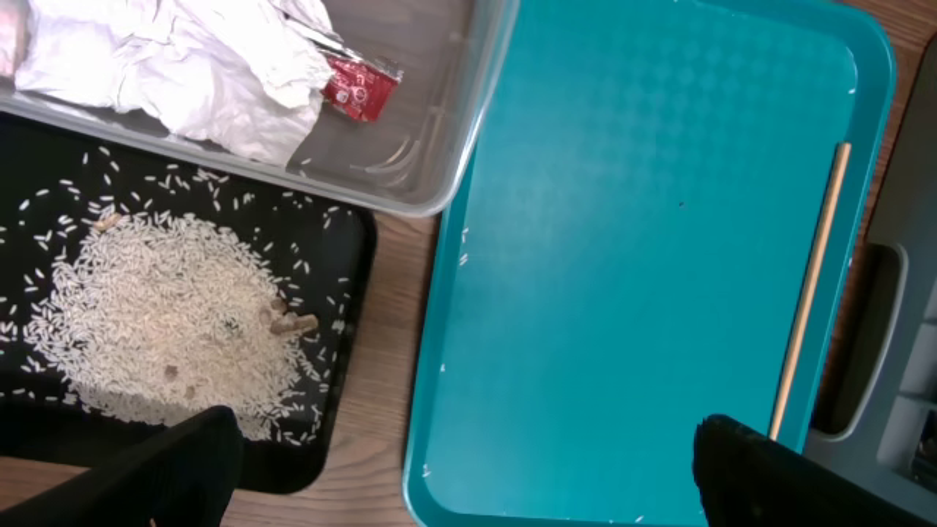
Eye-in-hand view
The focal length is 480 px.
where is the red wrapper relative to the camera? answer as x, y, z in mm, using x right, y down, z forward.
(-62, -97, 264)

